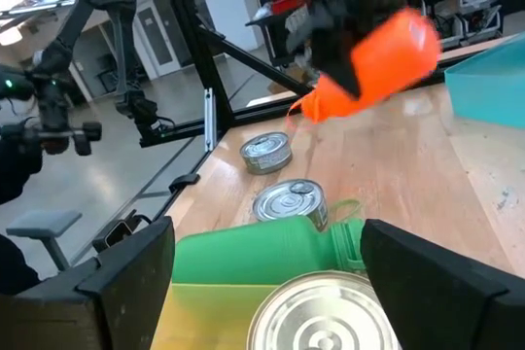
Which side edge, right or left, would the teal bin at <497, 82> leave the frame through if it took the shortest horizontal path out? Right
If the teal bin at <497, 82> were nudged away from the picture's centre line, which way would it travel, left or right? Right
